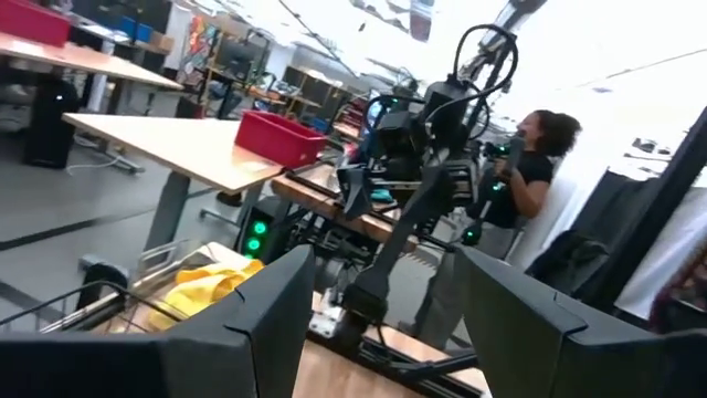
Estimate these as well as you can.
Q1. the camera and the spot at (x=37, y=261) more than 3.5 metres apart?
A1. no

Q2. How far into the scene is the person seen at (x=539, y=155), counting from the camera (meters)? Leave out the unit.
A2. 2.06

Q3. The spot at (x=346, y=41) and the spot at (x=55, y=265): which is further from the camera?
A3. spot at (x=346, y=41)

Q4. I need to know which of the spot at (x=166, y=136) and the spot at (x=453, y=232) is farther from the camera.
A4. spot at (x=453, y=232)

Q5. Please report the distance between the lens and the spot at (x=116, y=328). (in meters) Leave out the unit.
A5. 0.54

